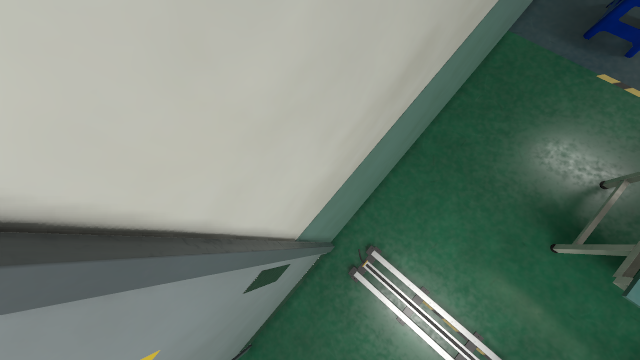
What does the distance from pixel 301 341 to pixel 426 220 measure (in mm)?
1282

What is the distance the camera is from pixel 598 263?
69.91 inches

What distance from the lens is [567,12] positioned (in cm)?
218.3

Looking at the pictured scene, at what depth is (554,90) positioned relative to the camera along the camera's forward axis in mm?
2068

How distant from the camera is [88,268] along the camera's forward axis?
11.32 inches

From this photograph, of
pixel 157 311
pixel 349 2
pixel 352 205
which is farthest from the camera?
pixel 352 205

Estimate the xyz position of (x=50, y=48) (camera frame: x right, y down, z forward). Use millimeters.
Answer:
(-192, -94, 194)

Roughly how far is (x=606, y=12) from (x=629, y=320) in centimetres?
212.1

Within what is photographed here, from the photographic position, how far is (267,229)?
0.801 meters

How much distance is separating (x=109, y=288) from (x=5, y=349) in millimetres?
100

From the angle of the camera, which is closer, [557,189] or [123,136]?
[123,136]

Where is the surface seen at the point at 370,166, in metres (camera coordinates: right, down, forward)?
(0.259, -0.069, 1.398)

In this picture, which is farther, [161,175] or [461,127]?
[461,127]

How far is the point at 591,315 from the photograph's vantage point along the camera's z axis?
172.2 centimetres

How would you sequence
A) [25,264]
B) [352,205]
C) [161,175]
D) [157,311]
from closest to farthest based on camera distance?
[25,264], [161,175], [157,311], [352,205]

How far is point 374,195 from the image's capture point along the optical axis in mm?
2144

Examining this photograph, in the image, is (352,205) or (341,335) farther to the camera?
(341,335)

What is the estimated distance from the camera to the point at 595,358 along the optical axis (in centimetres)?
167.1

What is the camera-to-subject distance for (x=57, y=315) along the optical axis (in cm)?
31.8

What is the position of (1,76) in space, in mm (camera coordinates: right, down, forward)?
(-215, -70, 185)

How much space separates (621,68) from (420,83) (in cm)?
207.7

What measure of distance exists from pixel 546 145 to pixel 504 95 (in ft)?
1.575

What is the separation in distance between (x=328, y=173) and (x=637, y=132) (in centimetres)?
241.6
